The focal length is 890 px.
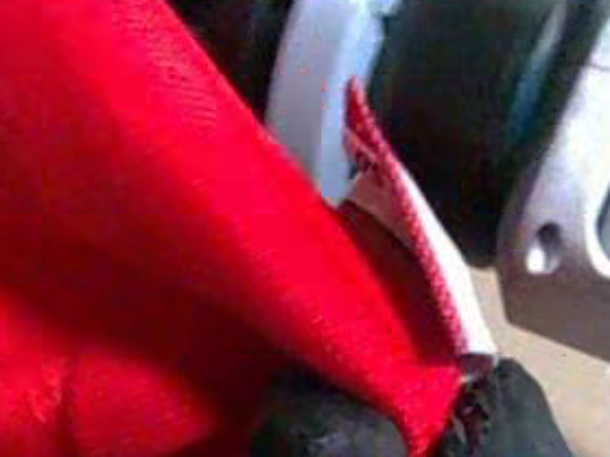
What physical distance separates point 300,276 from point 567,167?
1.99 inches

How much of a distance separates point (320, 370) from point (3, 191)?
0.041 meters

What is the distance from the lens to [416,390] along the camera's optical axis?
3.07 inches

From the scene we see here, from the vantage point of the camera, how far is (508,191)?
0.403 feet

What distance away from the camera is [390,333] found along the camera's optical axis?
0.266 feet

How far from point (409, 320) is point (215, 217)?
0.021 meters

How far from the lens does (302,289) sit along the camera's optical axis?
0.080 meters

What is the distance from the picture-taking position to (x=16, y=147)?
0.296 feet

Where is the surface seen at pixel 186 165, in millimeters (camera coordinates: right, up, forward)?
(-10, 5, 79)

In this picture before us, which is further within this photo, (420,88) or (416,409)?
(420,88)

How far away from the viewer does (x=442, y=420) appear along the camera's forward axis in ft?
0.256

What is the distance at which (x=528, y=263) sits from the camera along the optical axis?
11.7 centimetres

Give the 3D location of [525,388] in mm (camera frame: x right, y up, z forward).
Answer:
(21, -15, 83)

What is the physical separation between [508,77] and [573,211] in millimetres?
21

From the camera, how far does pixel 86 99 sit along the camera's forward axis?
80mm

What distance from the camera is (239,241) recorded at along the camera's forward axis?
8.0 centimetres

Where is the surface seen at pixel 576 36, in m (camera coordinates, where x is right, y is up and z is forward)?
(0.037, 0.026, 0.124)

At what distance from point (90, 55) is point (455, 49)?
0.198 feet
